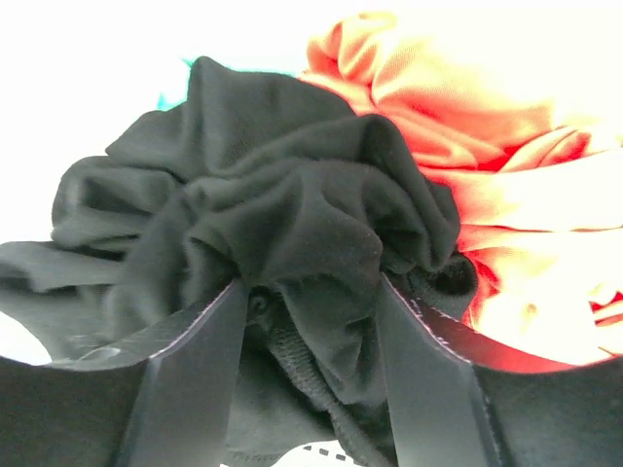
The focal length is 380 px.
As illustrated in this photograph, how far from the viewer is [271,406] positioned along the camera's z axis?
6.28 inches

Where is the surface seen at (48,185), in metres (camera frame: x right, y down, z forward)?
(-0.136, -0.027, 0.194)

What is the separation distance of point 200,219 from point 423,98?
9.1 cm

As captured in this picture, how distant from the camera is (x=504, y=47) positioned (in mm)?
127

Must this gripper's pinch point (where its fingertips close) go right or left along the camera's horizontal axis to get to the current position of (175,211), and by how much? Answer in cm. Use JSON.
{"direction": "left", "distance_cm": 4.5}

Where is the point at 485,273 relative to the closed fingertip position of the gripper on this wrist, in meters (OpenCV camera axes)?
(0.070, -0.003, 0.001)

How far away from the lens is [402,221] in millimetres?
136

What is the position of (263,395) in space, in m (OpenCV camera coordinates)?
(-0.021, 0.066, 0.158)

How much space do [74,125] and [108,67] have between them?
3.7 centimetres

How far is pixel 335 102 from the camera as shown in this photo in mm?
141

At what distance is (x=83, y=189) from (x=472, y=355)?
0.139 metres

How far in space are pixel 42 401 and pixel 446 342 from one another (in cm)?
7.1

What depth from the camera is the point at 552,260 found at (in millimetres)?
134

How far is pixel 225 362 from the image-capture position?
0.378 ft

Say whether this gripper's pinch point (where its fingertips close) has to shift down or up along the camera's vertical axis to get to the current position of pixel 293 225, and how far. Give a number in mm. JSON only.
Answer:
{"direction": "up", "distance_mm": 22}

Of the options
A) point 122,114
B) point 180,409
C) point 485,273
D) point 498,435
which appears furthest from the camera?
point 122,114

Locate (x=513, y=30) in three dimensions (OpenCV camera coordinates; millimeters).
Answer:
(68, -70, 127)

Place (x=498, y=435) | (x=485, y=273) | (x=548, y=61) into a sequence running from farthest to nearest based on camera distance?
(x=485, y=273), (x=548, y=61), (x=498, y=435)

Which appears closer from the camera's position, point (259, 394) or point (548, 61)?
point (548, 61)

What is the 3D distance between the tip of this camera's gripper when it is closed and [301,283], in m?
0.023

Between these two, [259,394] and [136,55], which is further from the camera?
[136,55]

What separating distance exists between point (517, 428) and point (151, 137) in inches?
5.79

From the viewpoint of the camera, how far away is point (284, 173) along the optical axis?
0.403 feet

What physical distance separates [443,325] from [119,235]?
0.366 feet

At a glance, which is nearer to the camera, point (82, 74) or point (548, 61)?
point (548, 61)

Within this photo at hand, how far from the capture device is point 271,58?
0.214 meters

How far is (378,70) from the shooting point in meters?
0.142
